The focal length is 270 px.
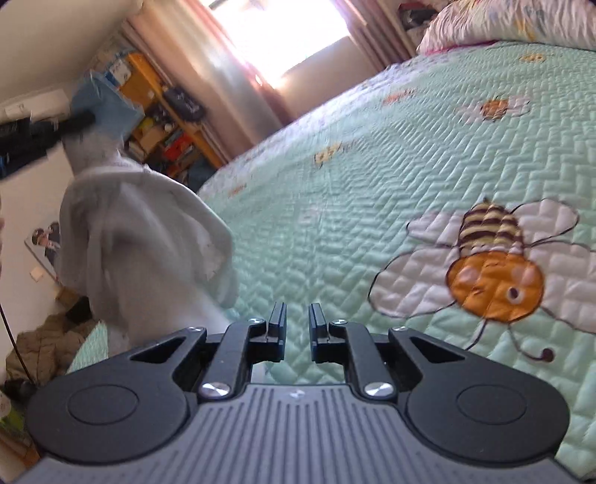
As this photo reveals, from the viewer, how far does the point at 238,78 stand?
83.49 inches

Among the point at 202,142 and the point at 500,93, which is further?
the point at 202,142

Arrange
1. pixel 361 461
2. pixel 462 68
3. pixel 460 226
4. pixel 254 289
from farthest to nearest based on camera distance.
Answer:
pixel 462 68 > pixel 254 289 > pixel 460 226 > pixel 361 461

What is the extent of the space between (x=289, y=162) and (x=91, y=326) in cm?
130.6

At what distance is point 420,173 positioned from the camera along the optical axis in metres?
0.29

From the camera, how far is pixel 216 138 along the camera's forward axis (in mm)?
2347

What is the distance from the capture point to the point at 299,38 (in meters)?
2.05

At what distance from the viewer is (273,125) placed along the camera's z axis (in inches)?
91.22

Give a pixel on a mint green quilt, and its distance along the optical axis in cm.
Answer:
[335, 231], 31.2 cm

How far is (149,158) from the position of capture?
89.56 inches

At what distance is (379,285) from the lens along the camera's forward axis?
0.21 m

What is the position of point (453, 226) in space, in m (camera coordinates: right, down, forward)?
(0.126, -0.013, 0.202)

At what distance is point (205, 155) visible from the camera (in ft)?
7.41

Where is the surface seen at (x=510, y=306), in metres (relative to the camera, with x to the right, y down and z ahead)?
(0.123, 0.038, 0.124)

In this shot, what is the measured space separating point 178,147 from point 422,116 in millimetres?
2247

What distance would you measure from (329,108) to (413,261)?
1.26 m

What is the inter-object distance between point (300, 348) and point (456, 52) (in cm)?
122.9

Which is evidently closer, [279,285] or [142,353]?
[142,353]
